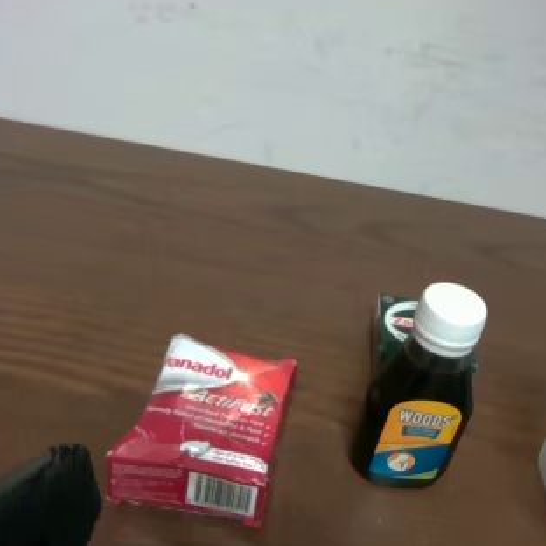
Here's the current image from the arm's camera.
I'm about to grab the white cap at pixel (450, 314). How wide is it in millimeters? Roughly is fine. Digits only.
29
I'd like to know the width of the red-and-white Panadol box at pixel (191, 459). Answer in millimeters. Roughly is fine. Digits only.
61
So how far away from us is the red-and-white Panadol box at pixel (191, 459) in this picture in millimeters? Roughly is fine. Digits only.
246
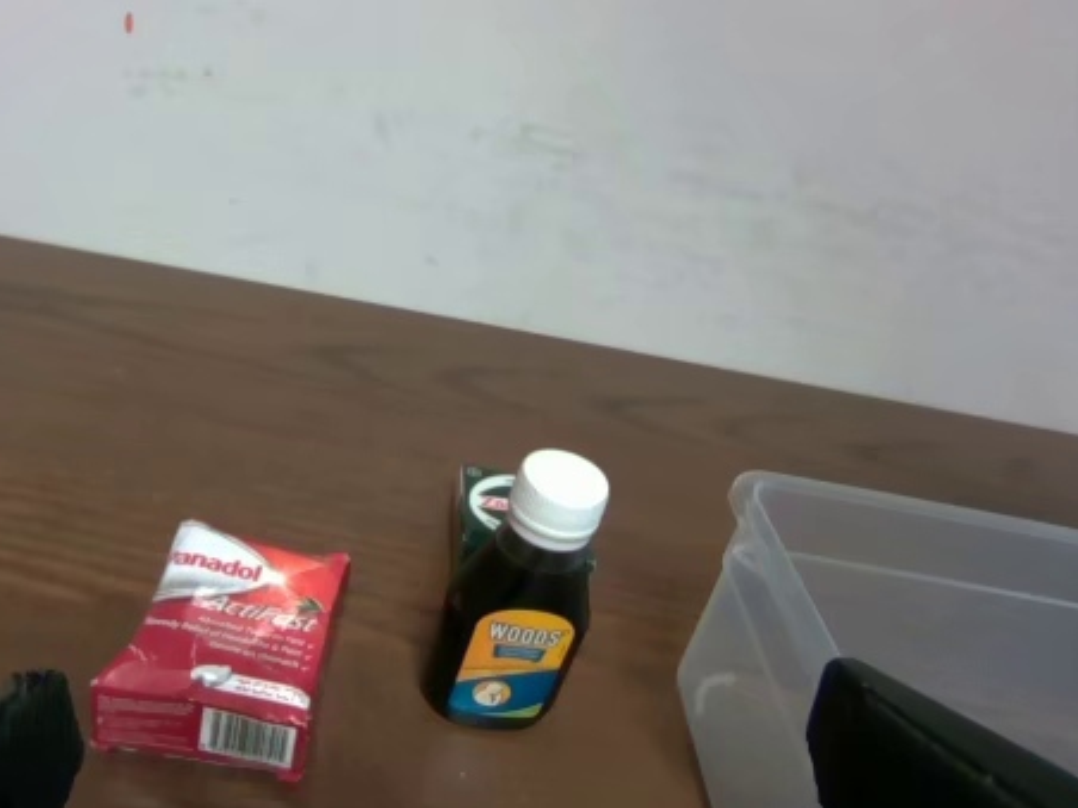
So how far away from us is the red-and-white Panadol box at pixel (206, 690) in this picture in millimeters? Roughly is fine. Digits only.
246
